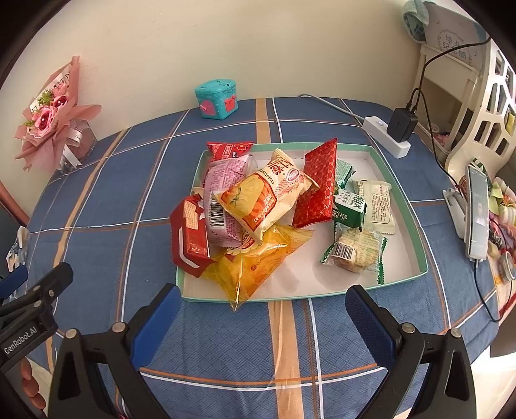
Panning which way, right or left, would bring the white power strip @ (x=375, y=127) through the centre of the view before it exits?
Right.
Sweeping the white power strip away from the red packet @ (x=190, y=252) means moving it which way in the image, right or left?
Right.
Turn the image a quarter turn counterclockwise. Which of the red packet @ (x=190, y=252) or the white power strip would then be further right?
The red packet.
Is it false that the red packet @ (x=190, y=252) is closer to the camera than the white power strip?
No.
